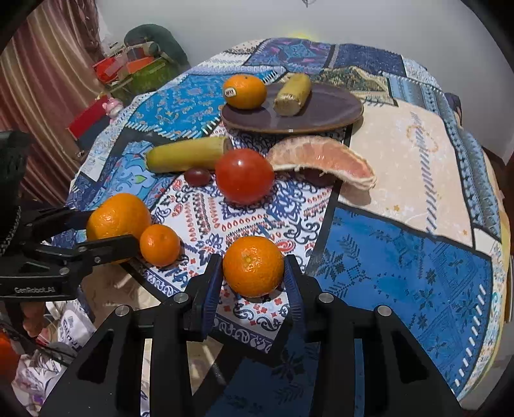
> Before I do anything, I need to know how wide the red tomato at column 245, row 177 is.
Probably around 4.4 centimeters.
> which one is more distant the long yellow-green fruit at column 177, row 157 or the red tomato at column 245, row 177
That's the long yellow-green fruit.
> What's the depth to the dark round plate at column 331, row 107?
Estimated at 22.9 centimeters.
